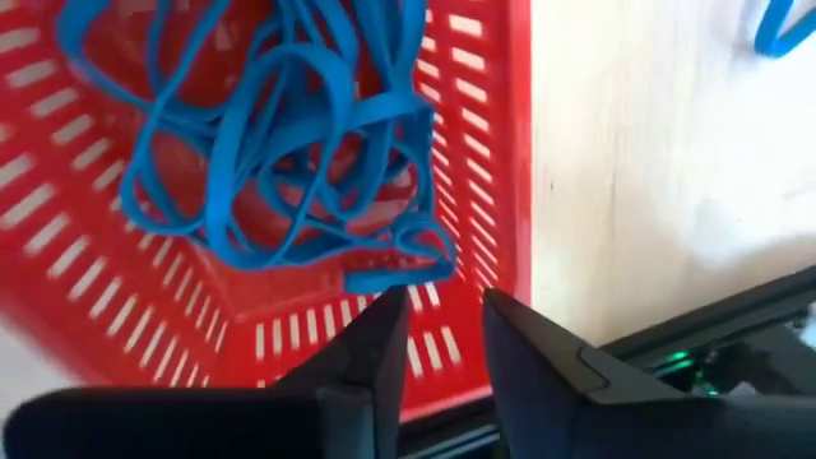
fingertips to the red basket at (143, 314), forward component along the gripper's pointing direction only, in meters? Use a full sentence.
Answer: The fingertips would draw level with the red basket at (143, 314) after a forward move of 0.011 meters.
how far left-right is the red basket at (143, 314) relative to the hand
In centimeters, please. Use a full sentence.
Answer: Centering the tool tip on the red basket at (143, 314) calls for a sideways translation of 9.1 centimeters to the left.
